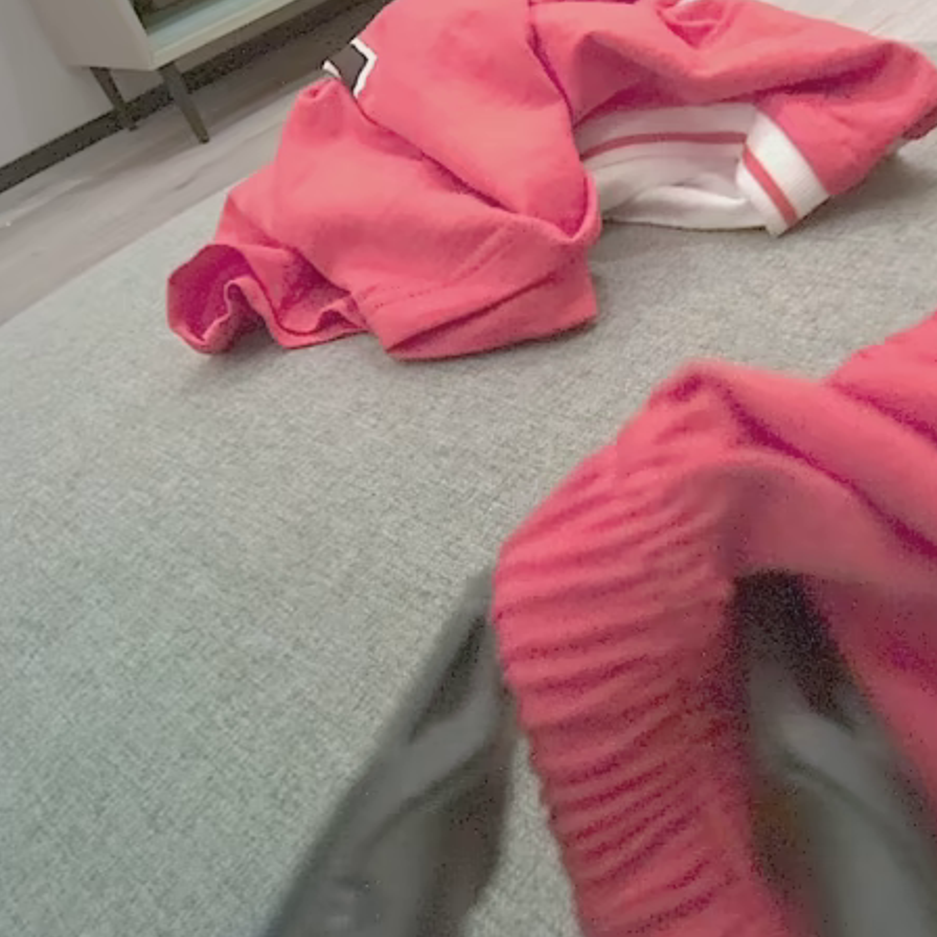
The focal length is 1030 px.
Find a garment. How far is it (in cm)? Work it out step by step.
Pixel: (557, 90)
Opposite edges: (169, 303), (794, 15)
Span in the image = √((794 − 169)² + (303 − 15)²) = 688 px
True span ≈ 19.5 cm
Distance = focal length × true span / span in the image = 1030 × 19.5 / 688 = 29.2 cm
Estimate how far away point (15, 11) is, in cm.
184.7
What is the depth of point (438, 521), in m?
0.222
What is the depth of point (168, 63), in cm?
175.3
